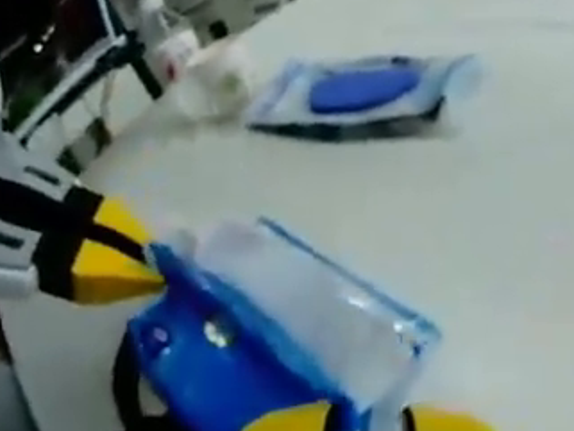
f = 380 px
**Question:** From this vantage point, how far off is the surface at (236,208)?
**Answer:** Somewhere near 28.7 centimetres.

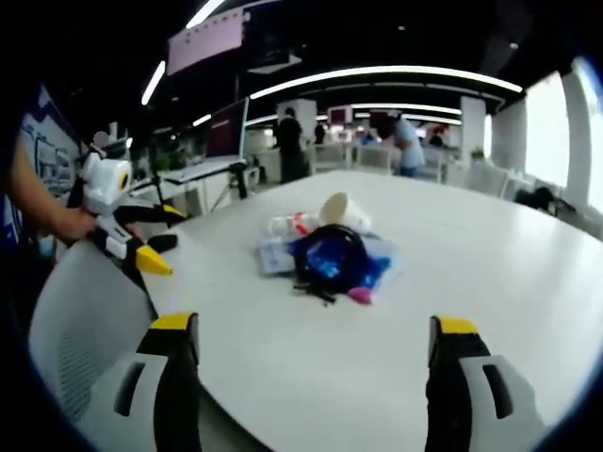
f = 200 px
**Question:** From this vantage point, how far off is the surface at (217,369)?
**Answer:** Somewhere near 15.7 centimetres.

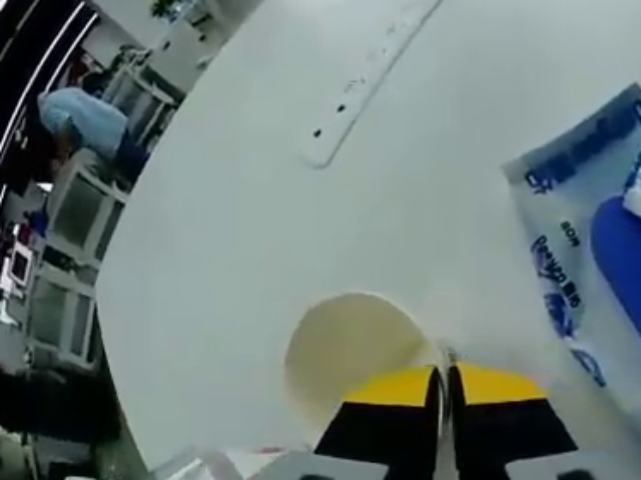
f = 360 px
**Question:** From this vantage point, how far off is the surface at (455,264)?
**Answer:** Somewhere near 20.6 centimetres.

